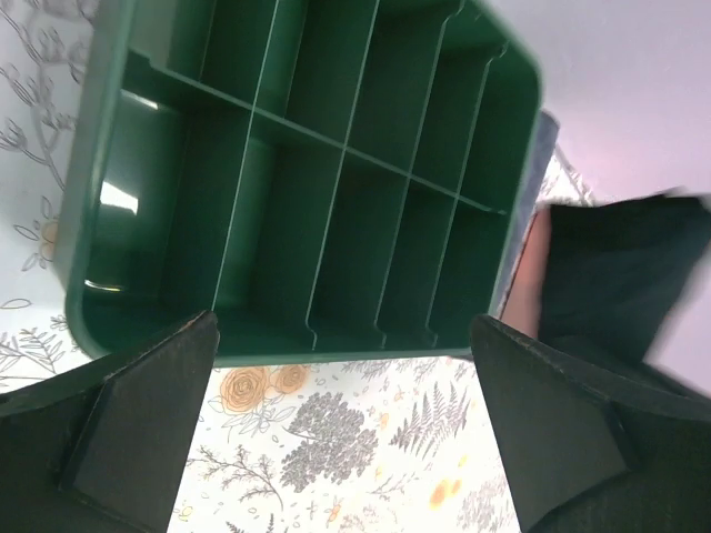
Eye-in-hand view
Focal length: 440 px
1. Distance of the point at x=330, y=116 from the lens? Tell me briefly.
Approximately 25.5 centimeters.
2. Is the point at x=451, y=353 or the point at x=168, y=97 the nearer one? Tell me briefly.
The point at x=168, y=97 is in front.
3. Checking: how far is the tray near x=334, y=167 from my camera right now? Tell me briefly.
Roughly 24.6 centimeters.
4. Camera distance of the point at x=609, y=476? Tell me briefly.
I'd estimate 7.2 centimeters.
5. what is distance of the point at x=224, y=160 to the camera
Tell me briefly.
Close to 21.4 centimeters.
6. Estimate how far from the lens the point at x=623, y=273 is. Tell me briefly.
That's 20.0 centimeters.
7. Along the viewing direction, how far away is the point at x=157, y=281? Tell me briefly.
Approximately 25.0 centimeters.
